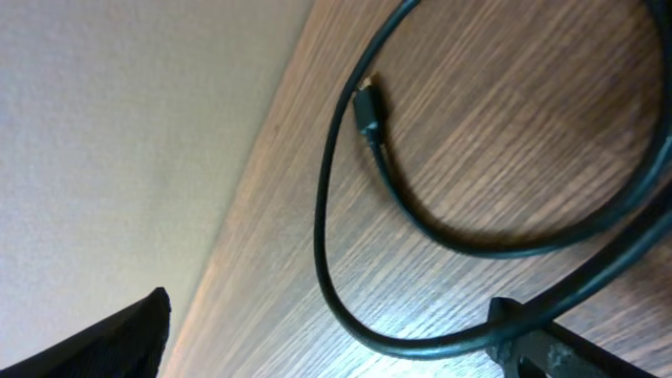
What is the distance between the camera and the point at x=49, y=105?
187mm
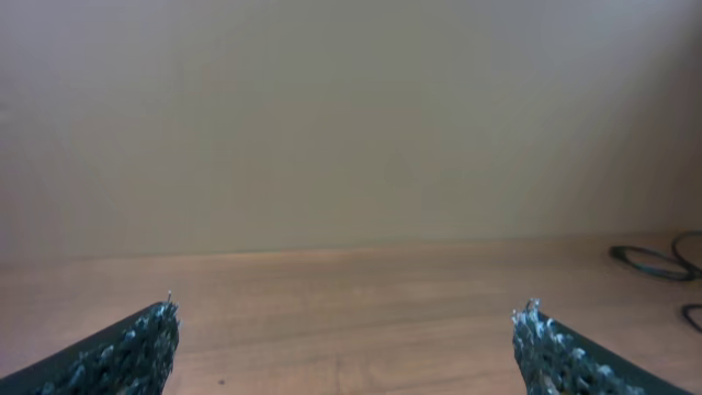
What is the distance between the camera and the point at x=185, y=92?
548mm
